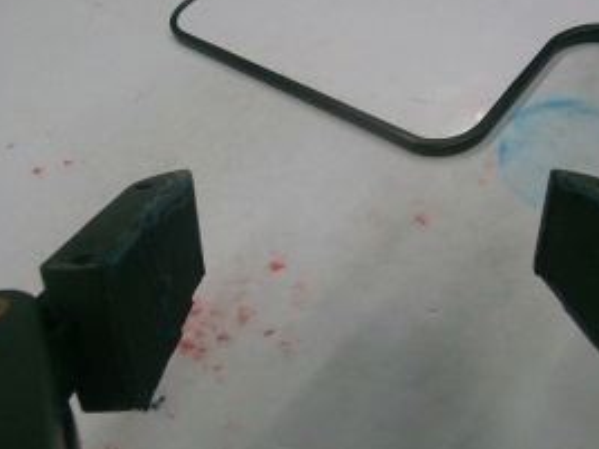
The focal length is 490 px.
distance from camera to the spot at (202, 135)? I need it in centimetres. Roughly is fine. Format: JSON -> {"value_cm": 19}
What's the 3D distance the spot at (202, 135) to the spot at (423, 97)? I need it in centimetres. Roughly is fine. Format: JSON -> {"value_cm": 8}
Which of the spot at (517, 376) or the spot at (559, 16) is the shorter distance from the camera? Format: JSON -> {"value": "spot at (517, 376)"}
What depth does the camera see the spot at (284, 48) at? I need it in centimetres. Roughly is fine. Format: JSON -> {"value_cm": 20}
